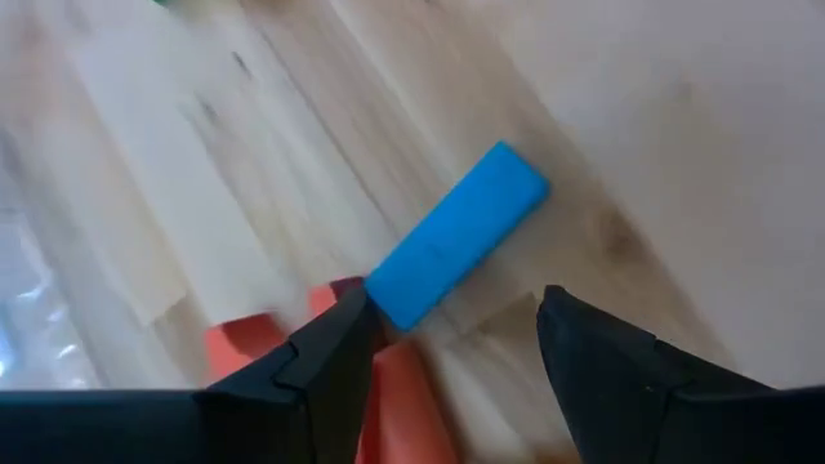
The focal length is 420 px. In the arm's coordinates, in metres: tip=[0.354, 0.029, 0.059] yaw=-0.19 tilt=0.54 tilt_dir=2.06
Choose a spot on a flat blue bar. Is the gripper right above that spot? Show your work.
Flat blue bar: at (459, 235)
Where the gripper would land: (492, 294)
Offset right in the picture ≈ -0.008 m
Offset up in the picture ≈ 0.022 m
Picture right, in the arm's axes = (cos(yaw), sin(yaw)) = (cos(-0.19), sin(-0.19)) = (0.982, -0.189)
Picture up, in the arm's axes = (-sin(yaw), cos(yaw)) = (0.189, 0.982)
Move = offset right × picture right + offset up × picture up = -0.008 × (0.982, -0.189) + 0.022 × (0.189, 0.982) = (-0.004, 0.023) m
New position = tip + move = (0.354, 0.029) + (-0.004, 0.023) = (0.350, 0.052) m
Distance to move = √((-0.004)² + 0.023²) = 0.023 m
Lined up (within 0.02 m)? 0.023 ≥ 0.02, so no
